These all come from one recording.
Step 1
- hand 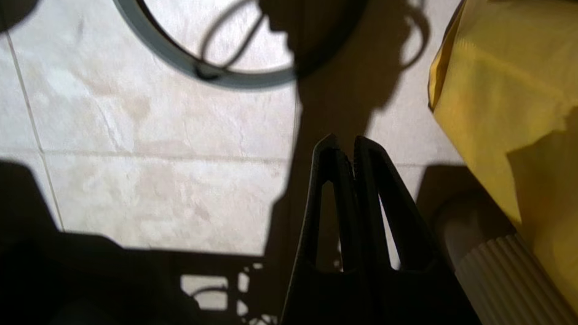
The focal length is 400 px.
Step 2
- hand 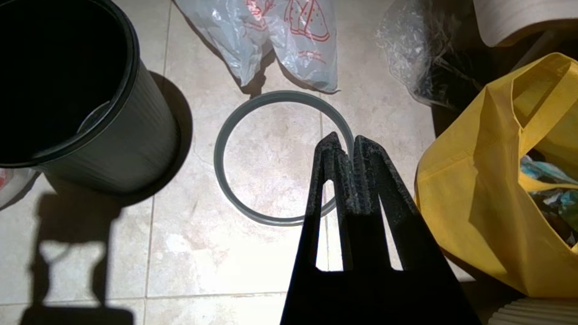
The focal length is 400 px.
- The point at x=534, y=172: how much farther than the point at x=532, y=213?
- Something like 10.2cm.
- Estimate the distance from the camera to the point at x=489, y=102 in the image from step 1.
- It's about 37.7cm away.
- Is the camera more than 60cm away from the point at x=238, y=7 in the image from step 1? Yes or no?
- no
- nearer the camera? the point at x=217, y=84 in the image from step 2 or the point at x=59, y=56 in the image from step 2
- The point at x=59, y=56 in the image from step 2, it seems.
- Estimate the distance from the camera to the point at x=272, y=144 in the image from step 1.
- Approximately 50.6cm.
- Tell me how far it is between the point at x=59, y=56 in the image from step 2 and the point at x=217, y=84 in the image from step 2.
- It's about 26.0cm.
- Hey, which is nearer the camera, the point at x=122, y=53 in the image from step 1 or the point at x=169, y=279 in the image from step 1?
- I'd say the point at x=122, y=53 in the image from step 1.
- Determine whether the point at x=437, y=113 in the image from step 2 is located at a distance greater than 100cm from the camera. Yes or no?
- no
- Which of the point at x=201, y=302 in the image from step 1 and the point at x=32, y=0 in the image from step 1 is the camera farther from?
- The point at x=201, y=302 in the image from step 1 is deeper.
